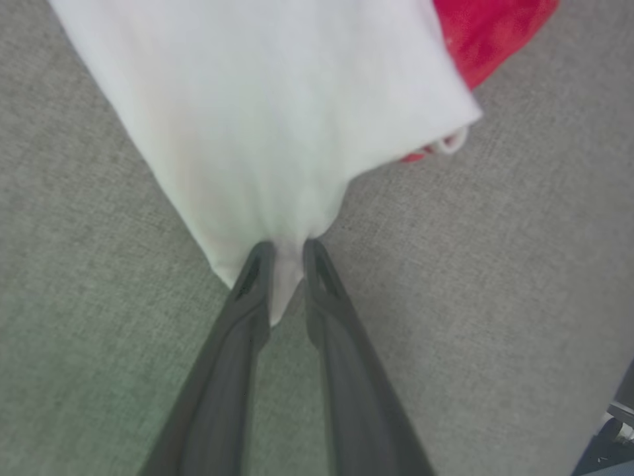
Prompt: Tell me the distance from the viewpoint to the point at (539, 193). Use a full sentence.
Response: The point at (539, 193) has a depth from the camera of 114 millimetres.

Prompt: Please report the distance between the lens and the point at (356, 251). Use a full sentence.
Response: Looking through the camera, the point at (356, 251) is about 102 millimetres away.

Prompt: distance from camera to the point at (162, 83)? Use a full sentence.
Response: In camera coordinates, the point at (162, 83) has a depth of 87 millimetres.

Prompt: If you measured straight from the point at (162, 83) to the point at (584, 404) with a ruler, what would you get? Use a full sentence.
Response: Measured in 3D, the distance from the point at (162, 83) to the point at (584, 404) is 190 millimetres.

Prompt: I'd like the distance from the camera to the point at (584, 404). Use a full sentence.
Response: The camera is separated from the point at (584, 404) by 131 millimetres.

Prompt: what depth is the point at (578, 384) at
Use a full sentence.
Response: The range from the camera to the point at (578, 384) is 128 millimetres.

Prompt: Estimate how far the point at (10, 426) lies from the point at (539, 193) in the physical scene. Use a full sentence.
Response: The distance of the point at (539, 193) from the point at (10, 426) is about 186 millimetres.

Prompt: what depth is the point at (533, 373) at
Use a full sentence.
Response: The estimated depth of the point at (533, 373) from the camera is 123 millimetres.

